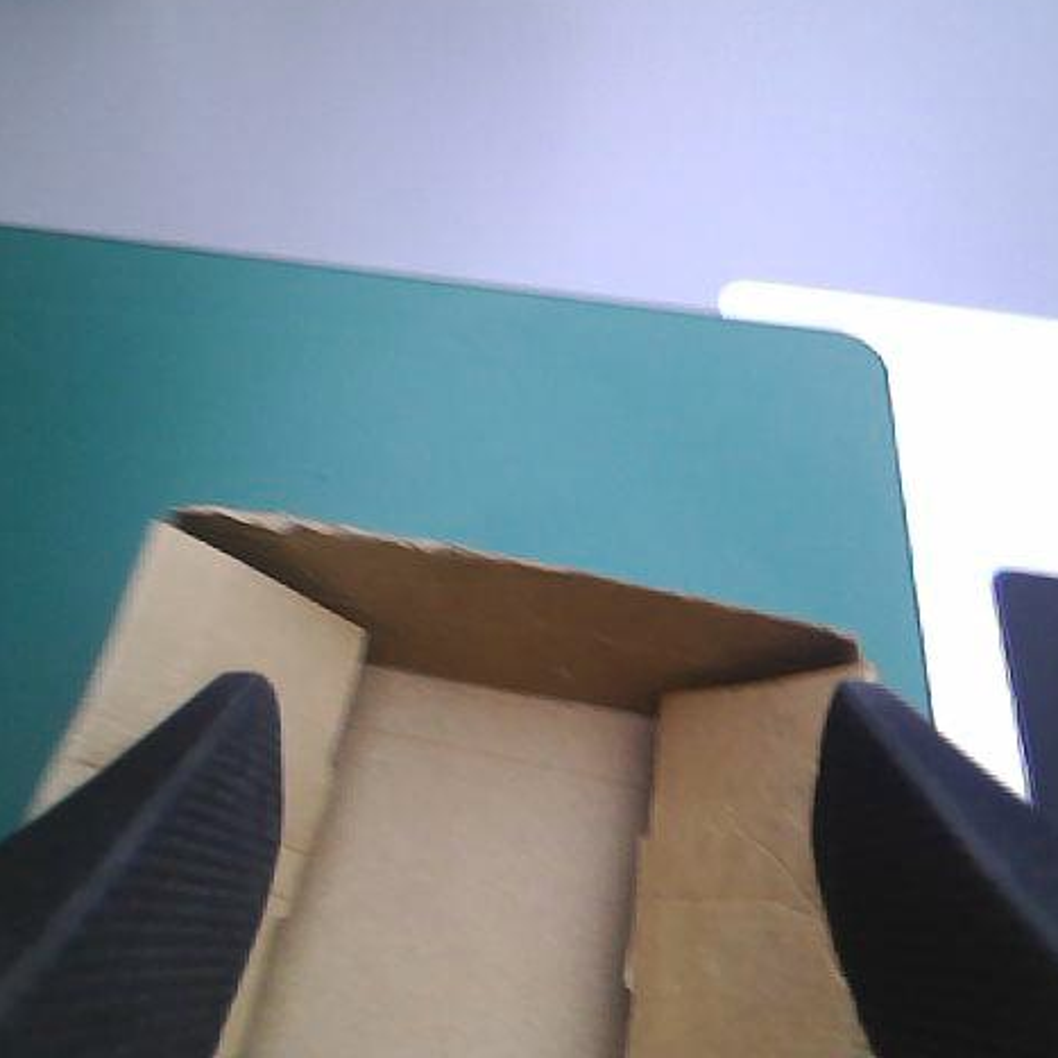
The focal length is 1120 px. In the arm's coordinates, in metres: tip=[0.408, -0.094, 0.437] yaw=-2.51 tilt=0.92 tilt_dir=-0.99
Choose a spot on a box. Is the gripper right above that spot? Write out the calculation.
Box: at (465, 886)
Spot straight below the gripper: (467, 1047)
Offset right in the image ≈ -0.004 m
Offset up in the image ≈ 0.054 m
Image right, in the arm's axes = (cos(yaw), sin(yaw)) = (cos(-2.51), sin(-2.51)) = (-0.807, -0.590)
Image up, in the arm's axes = (-sin(yaw), cos(yaw)) = (0.590, -0.807)
Move = offset right * image right + offset up * image up = -0.004 * (-0.807, -0.590) + 0.054 * (0.590, -0.807) = (0.035, -0.041) m
New position = tip + move = (0.408, -0.094) + (0.035, -0.041) = (0.443, -0.135) m
Distance to move = sqrt(0.035^2 + (-0.041)^2) = 0.054 m
Lined up (within 0.02 m)? 0.054 >= 0.02, so no
